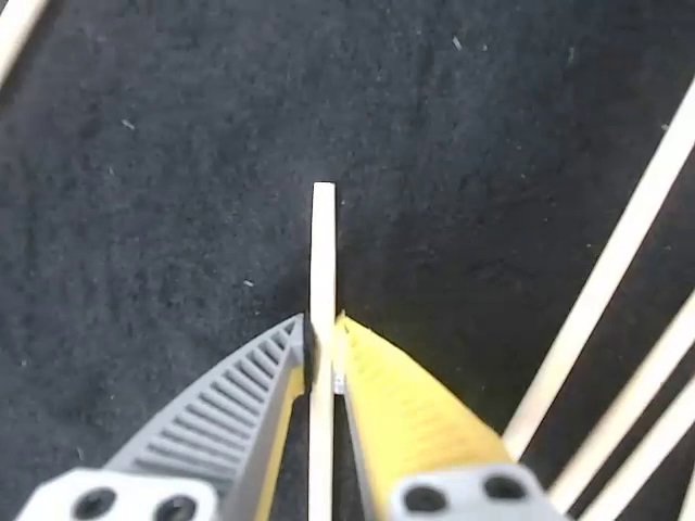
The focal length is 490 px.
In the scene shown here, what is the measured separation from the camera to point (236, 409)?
0.318 feet

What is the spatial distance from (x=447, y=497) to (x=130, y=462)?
0.173 feet

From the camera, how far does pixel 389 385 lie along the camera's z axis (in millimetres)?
106

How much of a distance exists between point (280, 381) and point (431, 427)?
0.034 metres

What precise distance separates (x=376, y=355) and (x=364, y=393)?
0.57 inches

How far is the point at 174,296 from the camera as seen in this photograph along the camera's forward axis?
0.474 feet

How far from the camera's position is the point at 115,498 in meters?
0.073

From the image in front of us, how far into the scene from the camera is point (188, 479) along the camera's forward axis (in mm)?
81

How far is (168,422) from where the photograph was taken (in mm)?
94

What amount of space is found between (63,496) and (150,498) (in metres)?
0.013

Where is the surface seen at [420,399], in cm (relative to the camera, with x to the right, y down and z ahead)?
(1.8, 3.0, 10.1)

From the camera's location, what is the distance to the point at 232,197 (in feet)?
0.452

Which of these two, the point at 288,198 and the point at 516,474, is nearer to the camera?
the point at 516,474

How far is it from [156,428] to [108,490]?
1.9 cm

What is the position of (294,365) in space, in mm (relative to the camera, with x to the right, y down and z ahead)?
(-10, 27, 118)

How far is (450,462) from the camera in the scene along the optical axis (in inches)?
3.32

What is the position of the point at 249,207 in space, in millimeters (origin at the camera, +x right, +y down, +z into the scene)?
(-24, -13, 138)

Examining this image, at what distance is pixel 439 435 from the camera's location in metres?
0.091
